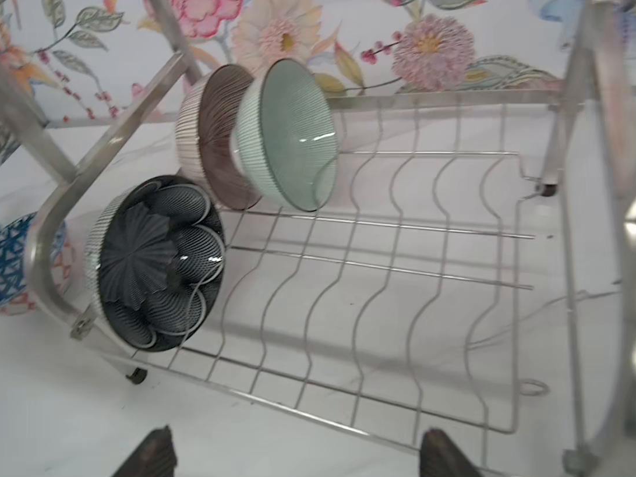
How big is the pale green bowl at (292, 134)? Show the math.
True span ≈ 11.1 cm
Edges: (280, 205), (290, 59)
Span in pixels = √((290 − 280)² + (205 − 59)²) = 146 px
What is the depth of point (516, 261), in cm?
30.6
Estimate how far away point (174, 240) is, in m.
0.319
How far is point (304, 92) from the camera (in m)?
0.338
